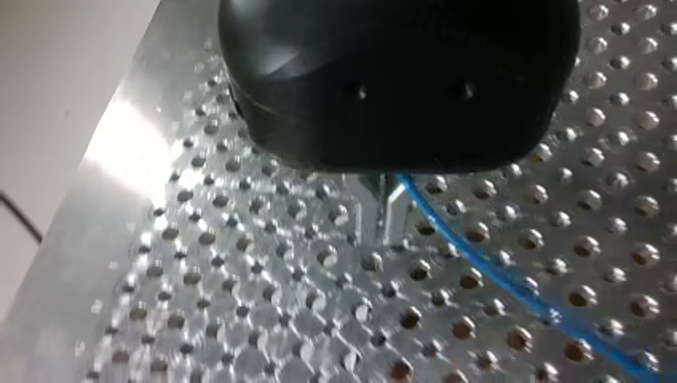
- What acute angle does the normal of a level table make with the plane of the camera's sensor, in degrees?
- About 61 degrees.
